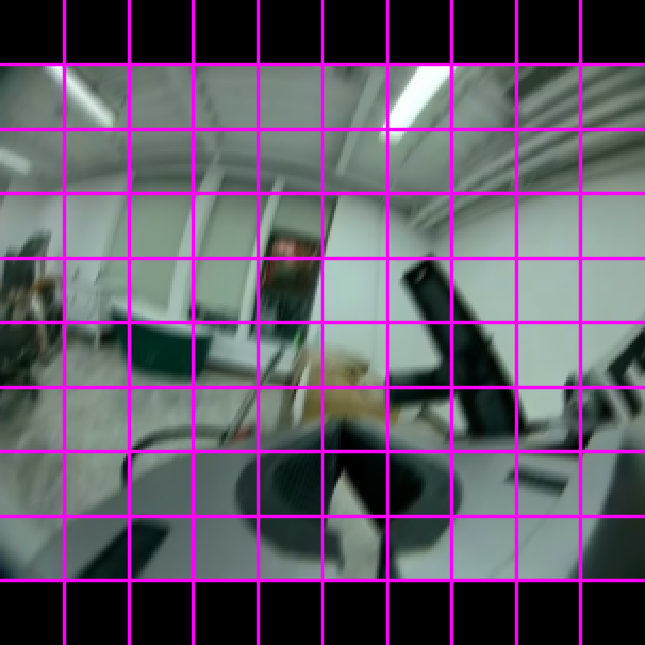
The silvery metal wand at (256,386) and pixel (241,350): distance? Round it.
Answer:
Approximately 1.8 m.
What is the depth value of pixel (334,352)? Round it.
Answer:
Maybe 1.6 m.
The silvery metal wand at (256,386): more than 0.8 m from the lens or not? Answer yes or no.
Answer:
No.
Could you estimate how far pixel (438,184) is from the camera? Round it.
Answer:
Estimated at 1.8 m.
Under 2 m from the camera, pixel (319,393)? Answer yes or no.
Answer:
Yes.
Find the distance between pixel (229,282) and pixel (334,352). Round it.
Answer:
About 1.6 m, straight-line.
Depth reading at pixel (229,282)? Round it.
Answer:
Roughly 2.3 m from the viewpoint.
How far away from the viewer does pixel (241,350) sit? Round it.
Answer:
I'd say 2.2 m.
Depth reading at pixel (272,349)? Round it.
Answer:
Depth: 2.3 m.
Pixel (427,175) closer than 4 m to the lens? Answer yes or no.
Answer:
Yes.
